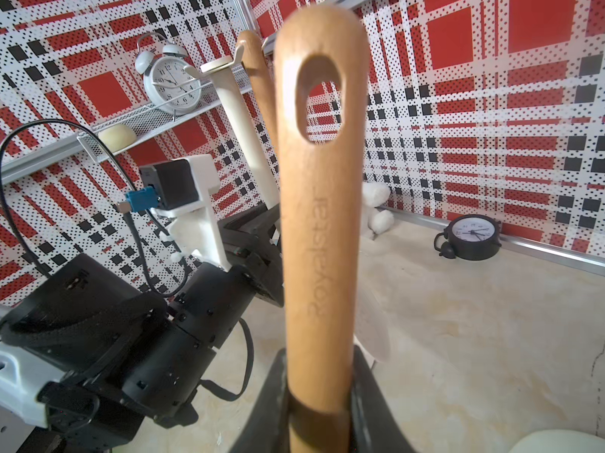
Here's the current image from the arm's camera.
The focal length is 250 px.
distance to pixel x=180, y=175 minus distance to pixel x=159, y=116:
-40.9 cm
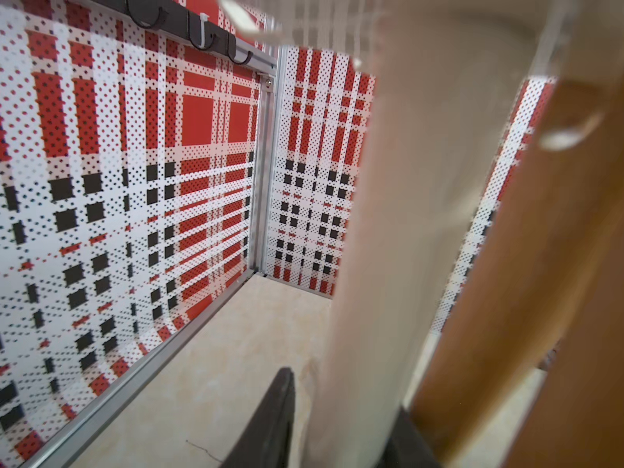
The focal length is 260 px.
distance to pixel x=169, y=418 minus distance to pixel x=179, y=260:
-13.2 cm
